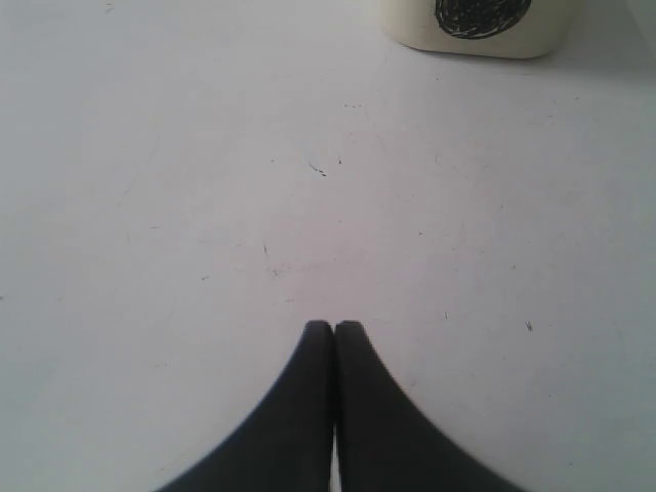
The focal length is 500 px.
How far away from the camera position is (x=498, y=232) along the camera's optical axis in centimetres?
28.8

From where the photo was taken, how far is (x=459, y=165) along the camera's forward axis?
32.3cm

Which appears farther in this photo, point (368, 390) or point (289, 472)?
point (368, 390)

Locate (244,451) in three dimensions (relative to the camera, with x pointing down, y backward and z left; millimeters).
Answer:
(30, -68, 11)

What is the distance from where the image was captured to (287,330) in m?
0.238

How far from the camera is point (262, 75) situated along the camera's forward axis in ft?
1.234

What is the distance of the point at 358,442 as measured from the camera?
0.070 meters

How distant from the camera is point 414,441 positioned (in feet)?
0.231

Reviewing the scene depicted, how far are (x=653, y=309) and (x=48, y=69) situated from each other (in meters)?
0.412

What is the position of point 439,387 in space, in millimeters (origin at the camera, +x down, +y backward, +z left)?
(73, -224, -50)

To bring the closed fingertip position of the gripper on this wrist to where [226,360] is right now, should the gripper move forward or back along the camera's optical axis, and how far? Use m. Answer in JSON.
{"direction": "forward", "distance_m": 0.107}

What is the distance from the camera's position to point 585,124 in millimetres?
360

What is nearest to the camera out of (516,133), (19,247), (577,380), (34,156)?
(577,380)

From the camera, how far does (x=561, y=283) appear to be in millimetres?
267

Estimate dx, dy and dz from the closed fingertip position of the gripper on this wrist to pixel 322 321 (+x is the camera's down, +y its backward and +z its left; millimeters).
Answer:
(15, -122, 4)

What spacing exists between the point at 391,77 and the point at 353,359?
1.057 ft

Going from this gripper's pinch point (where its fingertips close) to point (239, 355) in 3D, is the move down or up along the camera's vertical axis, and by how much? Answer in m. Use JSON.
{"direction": "down", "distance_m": 0.028}

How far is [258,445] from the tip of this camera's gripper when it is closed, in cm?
5.2

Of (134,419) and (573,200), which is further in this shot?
(573,200)

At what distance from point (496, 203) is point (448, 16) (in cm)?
15.7

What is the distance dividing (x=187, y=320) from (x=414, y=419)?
181mm

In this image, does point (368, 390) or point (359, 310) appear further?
point (359, 310)

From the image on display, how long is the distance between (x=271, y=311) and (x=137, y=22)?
29.8 cm

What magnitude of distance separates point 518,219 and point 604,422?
116mm

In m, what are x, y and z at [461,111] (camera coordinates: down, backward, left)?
(-0.080, -0.361, -0.097)

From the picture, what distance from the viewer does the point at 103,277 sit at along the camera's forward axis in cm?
25.2

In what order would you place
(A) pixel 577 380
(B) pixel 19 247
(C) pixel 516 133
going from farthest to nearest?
1. (C) pixel 516 133
2. (B) pixel 19 247
3. (A) pixel 577 380
